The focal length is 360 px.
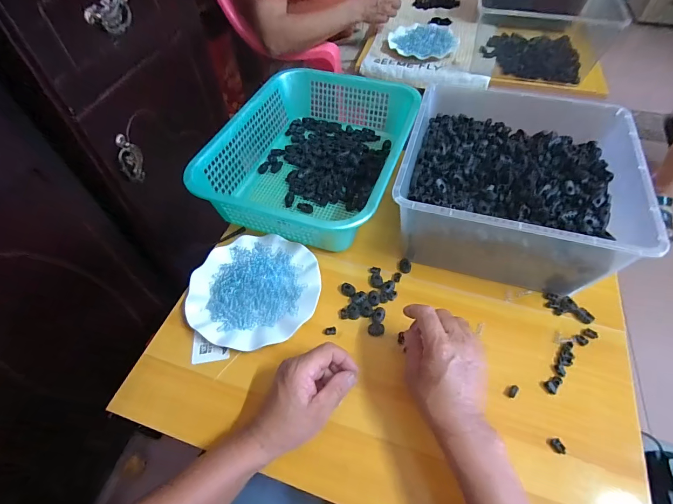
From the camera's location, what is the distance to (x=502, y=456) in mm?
317

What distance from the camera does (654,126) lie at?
60.10 inches

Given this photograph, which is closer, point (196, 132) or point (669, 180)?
point (196, 132)

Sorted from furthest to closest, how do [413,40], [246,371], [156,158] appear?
[413,40] > [156,158] > [246,371]

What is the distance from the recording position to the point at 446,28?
965 millimetres

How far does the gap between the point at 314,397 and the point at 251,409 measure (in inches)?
3.90

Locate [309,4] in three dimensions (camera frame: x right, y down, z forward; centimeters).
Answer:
(-7.3, -67.4, 97.6)

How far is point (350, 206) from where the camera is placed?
61.5 cm

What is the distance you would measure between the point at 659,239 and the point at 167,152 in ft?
2.560

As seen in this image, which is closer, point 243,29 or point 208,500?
point 208,500

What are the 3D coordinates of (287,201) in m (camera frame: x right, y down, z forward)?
(-0.085, -0.088, 0.621)

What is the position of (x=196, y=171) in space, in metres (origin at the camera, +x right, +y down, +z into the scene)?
(-0.216, -0.123, 0.546)

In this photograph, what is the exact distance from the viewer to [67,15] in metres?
0.469

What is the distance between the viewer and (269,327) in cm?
47.9

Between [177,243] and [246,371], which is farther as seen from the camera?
[177,243]

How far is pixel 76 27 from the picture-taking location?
0.483m

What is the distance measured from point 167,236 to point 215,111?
1.034 feet

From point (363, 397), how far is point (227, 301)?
0.222 metres

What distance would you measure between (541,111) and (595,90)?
0.370 meters

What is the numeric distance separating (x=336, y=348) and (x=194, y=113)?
0.629m

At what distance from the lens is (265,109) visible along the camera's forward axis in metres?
0.687

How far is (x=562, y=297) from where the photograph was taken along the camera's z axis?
49.6 centimetres

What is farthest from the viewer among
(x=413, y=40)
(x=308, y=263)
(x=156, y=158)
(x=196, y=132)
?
(x=413, y=40)
